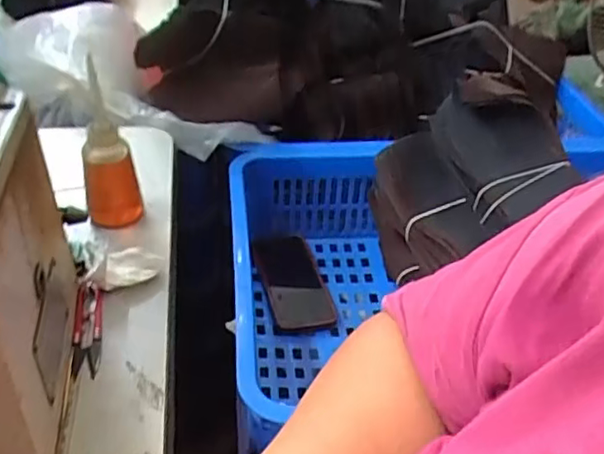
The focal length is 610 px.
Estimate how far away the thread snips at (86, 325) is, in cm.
51.1
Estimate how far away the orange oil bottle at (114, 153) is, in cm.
58.6
